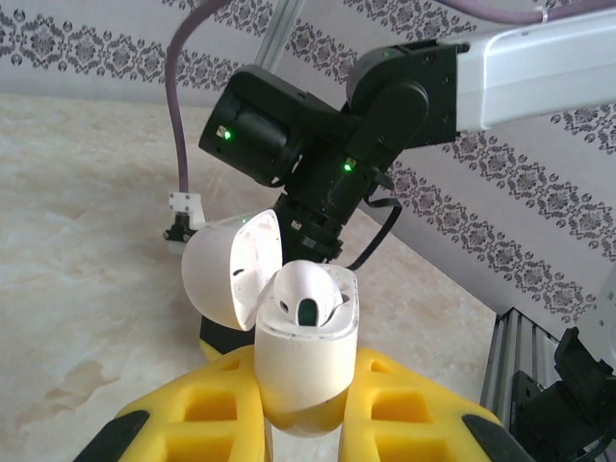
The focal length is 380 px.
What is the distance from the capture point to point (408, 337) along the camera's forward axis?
488 mm

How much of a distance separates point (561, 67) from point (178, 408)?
0.893ft

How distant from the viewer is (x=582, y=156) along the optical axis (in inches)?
24.33

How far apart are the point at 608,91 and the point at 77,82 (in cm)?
65.6

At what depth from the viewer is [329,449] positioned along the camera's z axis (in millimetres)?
311

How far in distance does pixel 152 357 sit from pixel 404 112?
26.1 centimetres

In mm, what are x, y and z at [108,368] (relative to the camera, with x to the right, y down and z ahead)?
(-144, 100, 279)

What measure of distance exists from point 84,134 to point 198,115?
0.281m

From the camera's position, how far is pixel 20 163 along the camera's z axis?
1.341ft

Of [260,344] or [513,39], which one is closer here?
[260,344]

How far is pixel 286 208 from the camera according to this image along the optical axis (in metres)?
0.280

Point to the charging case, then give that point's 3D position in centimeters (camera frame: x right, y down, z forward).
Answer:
(308, 337), at (0.1, 1.8, 6.8)

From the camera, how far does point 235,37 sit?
77.4 centimetres

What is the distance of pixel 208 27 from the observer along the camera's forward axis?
70.8 cm

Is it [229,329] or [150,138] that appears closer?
[229,329]

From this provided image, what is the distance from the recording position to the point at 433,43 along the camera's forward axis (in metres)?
0.231

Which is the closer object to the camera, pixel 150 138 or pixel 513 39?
pixel 513 39

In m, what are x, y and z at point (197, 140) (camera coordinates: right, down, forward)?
(-0.183, -0.166, 0.667)
